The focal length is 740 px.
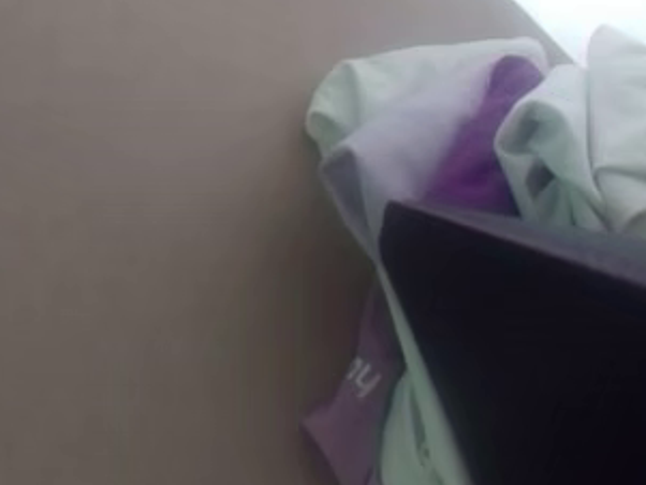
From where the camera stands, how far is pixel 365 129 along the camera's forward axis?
0.353 meters

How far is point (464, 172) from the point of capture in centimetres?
32.6

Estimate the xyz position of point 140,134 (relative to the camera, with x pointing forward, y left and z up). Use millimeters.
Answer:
(342, 87, 51)

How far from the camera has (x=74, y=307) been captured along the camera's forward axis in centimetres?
31.3

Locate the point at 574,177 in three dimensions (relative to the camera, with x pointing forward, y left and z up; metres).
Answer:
(0.305, -0.108, 0.022)

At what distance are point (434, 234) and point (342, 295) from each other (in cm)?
30.2

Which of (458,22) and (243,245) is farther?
(458,22)

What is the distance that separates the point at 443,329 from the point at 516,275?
0.021 metres

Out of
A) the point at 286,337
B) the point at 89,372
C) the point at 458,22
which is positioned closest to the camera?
the point at 89,372

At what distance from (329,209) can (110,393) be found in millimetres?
154

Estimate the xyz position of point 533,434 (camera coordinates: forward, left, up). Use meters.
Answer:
(0.081, -0.024, -0.023)

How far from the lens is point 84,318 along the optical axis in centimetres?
31.6

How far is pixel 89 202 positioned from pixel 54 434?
10.7 cm

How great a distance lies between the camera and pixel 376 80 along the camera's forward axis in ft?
1.295

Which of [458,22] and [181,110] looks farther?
[458,22]

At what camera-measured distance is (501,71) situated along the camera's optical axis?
0.418m

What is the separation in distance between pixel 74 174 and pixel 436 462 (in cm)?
22.1

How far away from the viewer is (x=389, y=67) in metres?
0.406

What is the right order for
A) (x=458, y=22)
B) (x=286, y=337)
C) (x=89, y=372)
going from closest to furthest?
1. (x=89, y=372)
2. (x=286, y=337)
3. (x=458, y=22)

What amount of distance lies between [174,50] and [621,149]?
0.223m

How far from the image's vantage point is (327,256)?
1.307 feet

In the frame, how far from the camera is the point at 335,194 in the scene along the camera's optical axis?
1.204 feet
